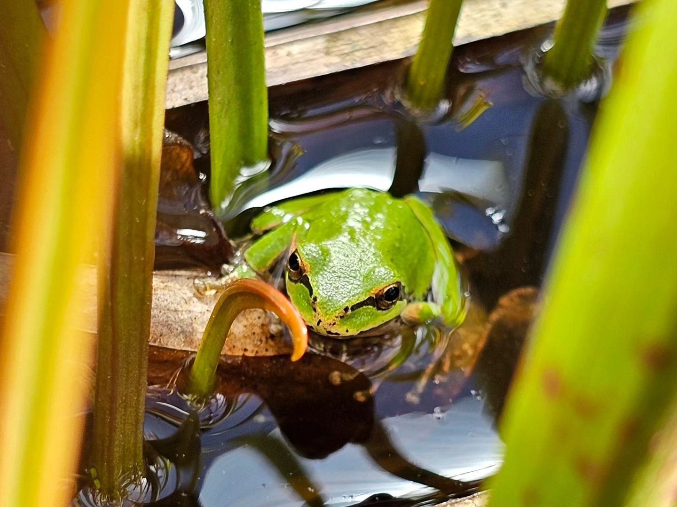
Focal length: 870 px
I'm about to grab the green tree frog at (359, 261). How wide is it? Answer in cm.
2.1 cm
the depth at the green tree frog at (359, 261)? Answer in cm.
12.1 cm
